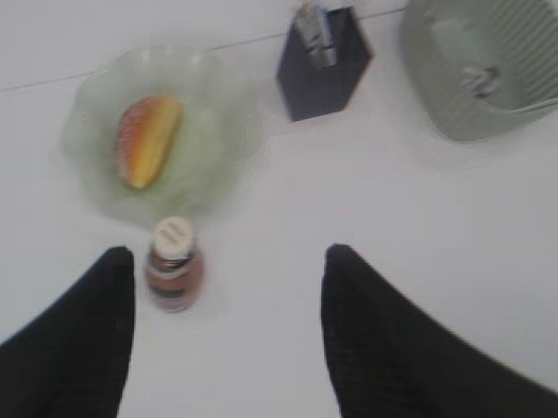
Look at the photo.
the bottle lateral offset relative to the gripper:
Left 41 mm
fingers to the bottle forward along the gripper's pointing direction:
266 mm
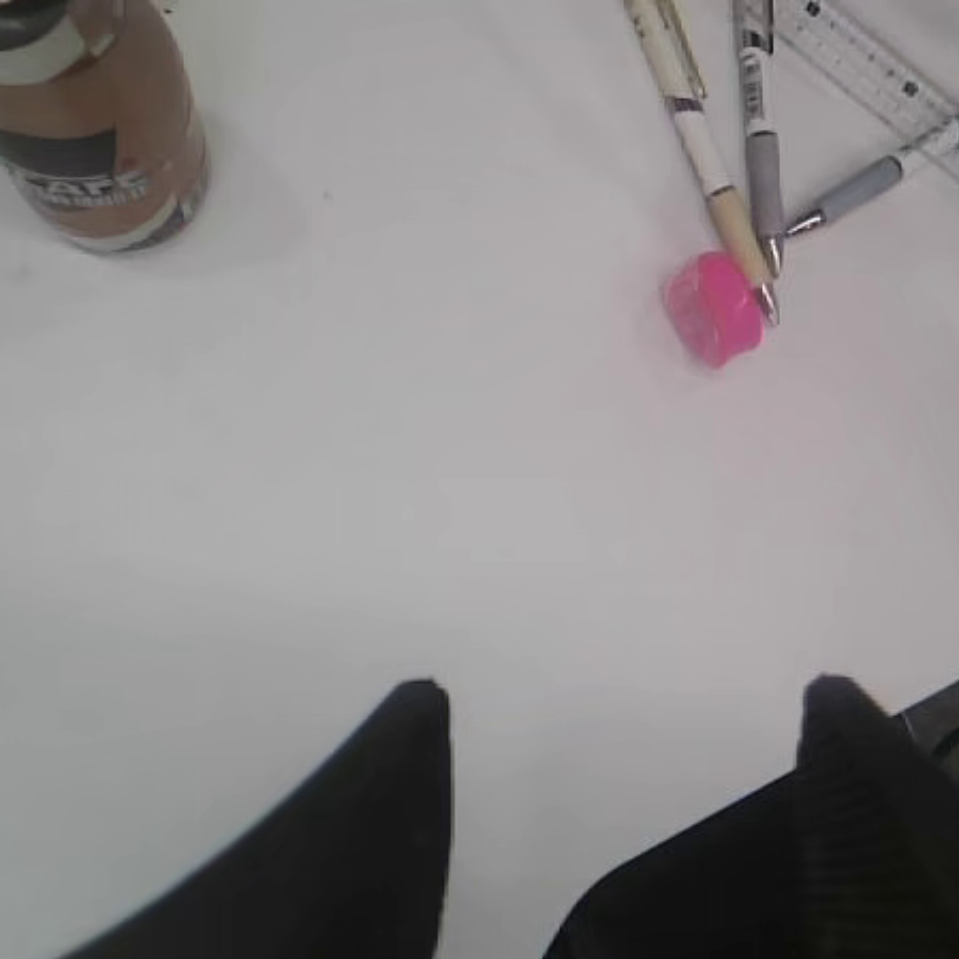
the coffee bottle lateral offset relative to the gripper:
Left 131 mm
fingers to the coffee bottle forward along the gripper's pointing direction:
167 mm
